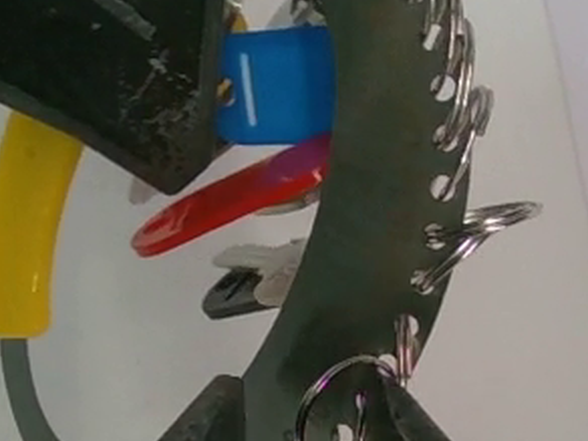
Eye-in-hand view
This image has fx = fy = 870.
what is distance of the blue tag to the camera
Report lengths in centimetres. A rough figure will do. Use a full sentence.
The blue tag appears at a camera distance of 16cm.
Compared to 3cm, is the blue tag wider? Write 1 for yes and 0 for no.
0
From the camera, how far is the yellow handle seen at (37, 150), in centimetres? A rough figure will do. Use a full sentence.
The camera depth at the yellow handle seen at (37, 150) is 15cm.
